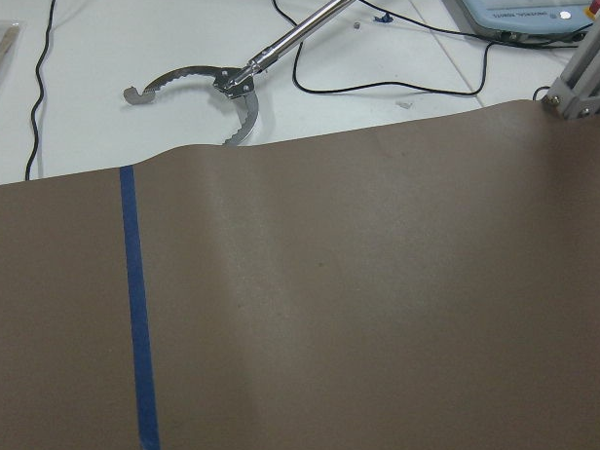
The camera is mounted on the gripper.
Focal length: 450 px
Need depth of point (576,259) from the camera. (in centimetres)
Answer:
Close to 32.2 centimetres.
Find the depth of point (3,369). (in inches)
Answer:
That's 10.1 inches.
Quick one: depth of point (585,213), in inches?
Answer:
The depth is 13.6 inches.
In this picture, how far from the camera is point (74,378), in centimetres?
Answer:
Its depth is about 25.8 centimetres.
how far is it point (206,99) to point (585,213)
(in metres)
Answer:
approx 0.408 metres
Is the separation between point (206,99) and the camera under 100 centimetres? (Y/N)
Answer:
Y
